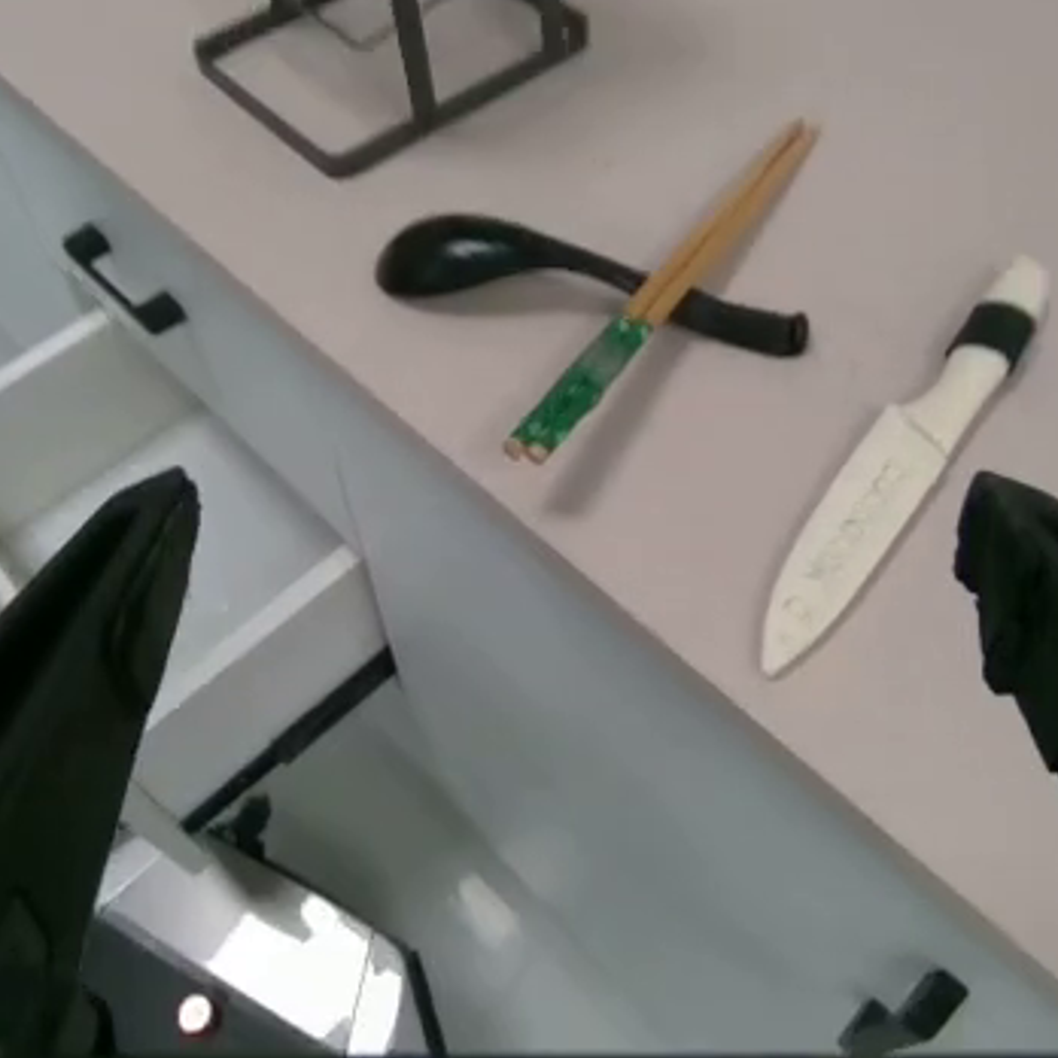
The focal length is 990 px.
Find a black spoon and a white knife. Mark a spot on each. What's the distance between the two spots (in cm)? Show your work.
Black spoon: pixel (448, 253), depth: about 36.7 cm
White knife: pixel (880, 484), depth: about 32.1 cm
Gap in the image plane: about 16.8 cm
Depth gap = 36.7 - 32.1 = 4.6 cm
Total distance = sqrt(gap in the image plane^2 + depth gap^2) = sqrt(16.8^2 + 4.6^2) = 17.4 cm
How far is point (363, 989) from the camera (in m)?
0.772
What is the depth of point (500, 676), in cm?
53.8
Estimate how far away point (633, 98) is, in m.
0.444
